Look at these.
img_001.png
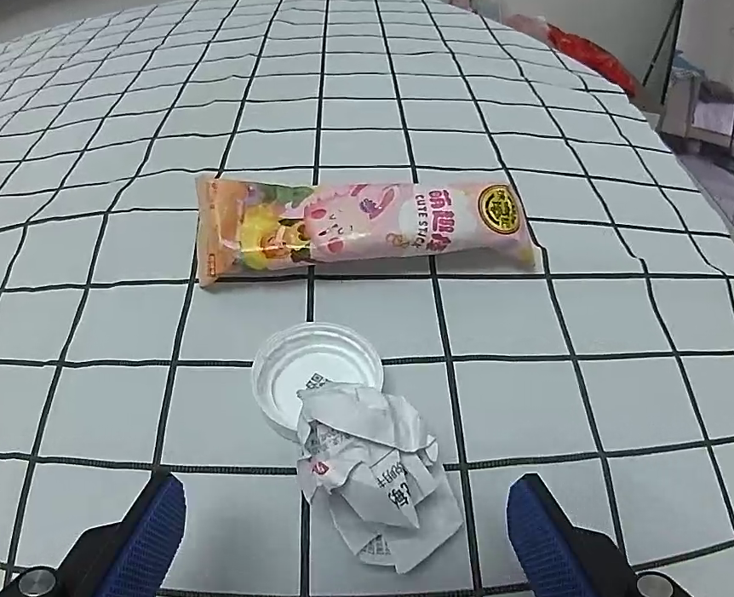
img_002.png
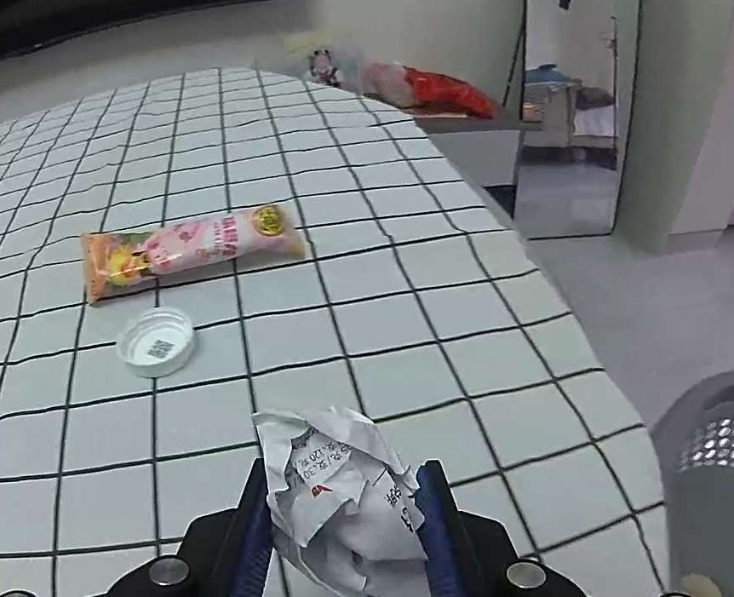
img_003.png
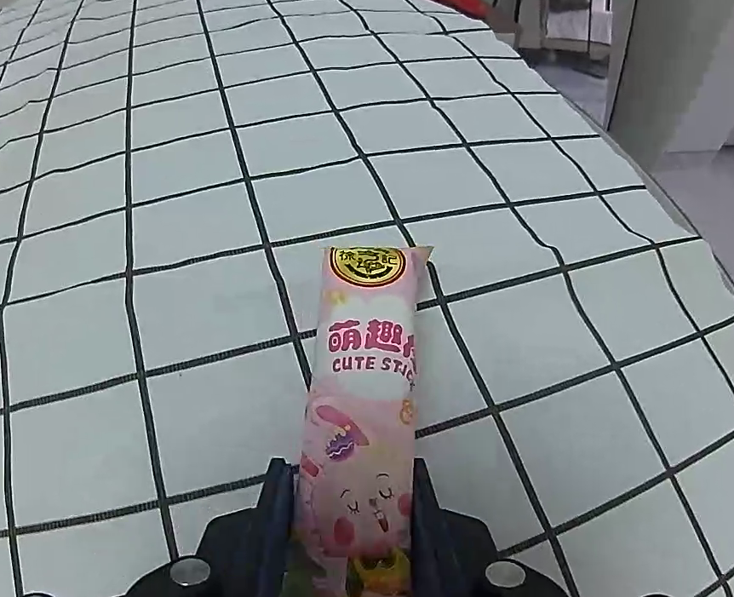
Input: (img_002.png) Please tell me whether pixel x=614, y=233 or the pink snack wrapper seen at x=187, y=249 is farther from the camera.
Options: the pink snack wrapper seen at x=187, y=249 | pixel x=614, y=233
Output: pixel x=614, y=233
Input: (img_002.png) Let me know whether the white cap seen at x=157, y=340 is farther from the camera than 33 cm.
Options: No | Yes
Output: No
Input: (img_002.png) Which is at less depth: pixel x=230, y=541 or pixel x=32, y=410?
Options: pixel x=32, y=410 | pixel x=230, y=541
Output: pixel x=230, y=541
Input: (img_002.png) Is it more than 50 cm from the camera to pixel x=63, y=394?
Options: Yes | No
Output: No
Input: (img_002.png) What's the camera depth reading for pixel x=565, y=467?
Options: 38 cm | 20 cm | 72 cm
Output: 20 cm
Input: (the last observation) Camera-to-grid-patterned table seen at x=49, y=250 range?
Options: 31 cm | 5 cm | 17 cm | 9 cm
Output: 17 cm
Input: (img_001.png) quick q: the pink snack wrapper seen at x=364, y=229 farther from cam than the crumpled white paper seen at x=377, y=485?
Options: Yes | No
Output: Yes
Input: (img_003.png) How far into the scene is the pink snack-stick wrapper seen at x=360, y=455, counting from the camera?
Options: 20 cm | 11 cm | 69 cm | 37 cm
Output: 11 cm
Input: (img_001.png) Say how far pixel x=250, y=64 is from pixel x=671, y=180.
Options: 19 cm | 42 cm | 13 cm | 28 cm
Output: 28 cm
